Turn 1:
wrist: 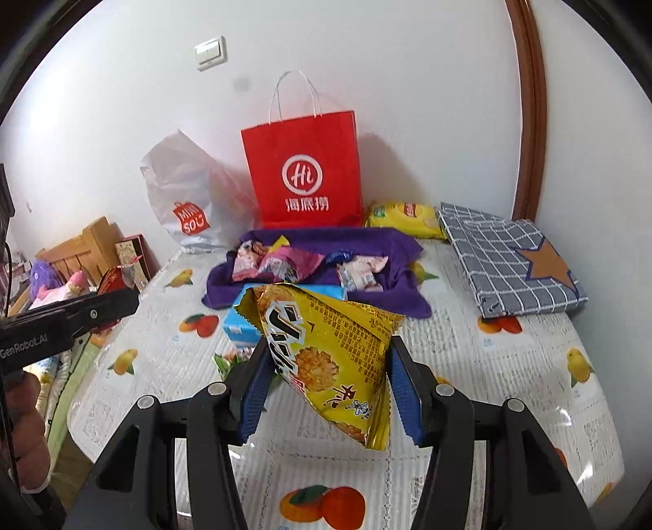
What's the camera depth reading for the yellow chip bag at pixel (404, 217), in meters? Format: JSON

{"estimate_m": 0.526}

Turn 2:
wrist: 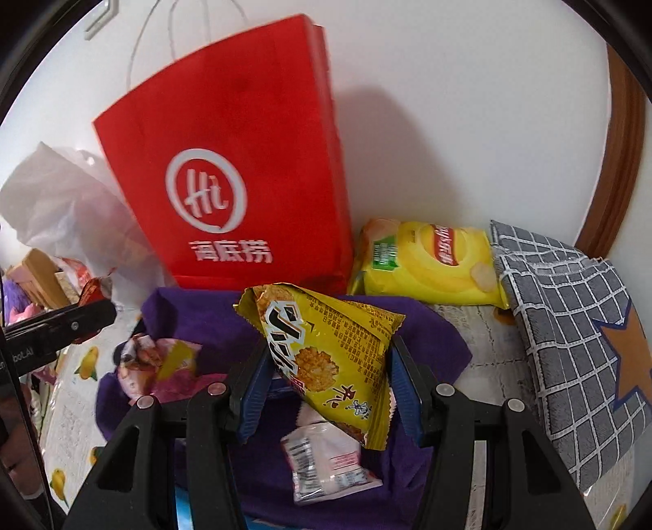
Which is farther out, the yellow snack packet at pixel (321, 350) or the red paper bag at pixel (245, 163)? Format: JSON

{"estimate": "red paper bag"}

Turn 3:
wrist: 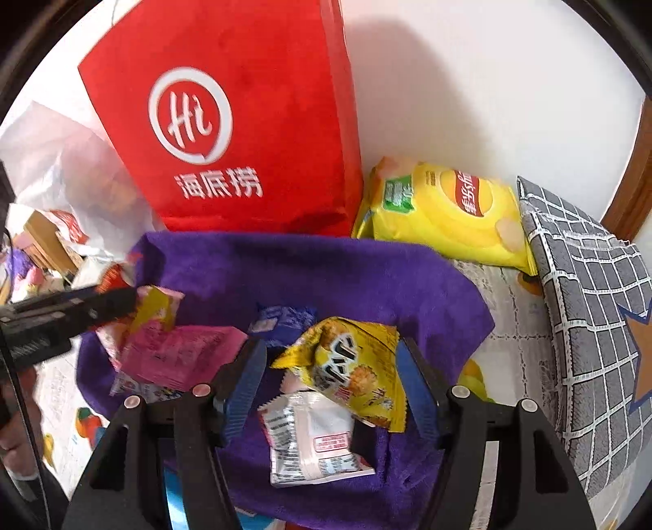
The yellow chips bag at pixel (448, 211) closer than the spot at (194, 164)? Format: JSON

{"estimate": false}

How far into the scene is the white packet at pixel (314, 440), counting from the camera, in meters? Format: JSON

{"estimate_m": 0.126}

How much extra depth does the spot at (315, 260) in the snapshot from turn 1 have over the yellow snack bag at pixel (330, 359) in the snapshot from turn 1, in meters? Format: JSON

{"estimate_m": 0.361}

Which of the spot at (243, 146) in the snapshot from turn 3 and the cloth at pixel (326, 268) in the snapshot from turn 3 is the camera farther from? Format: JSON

{"estimate": "cloth at pixel (326, 268) in the snapshot from turn 3"}

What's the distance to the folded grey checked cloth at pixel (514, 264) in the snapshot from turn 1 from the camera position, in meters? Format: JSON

{"estimate_m": 0.393}

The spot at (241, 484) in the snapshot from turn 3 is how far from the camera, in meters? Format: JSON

{"estimate_m": 0.118}

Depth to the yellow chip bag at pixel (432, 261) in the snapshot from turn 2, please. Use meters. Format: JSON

{"estimate_m": 0.255}

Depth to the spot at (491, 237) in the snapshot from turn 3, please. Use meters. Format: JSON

{"estimate_m": 0.195}

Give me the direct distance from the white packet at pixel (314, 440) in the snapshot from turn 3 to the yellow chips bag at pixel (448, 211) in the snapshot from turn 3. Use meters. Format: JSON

{"estimate_m": 0.208}

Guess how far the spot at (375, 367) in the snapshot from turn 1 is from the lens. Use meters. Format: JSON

{"estimate_m": 0.100}

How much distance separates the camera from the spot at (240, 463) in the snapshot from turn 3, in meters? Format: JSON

{"estimate_m": 0.134}

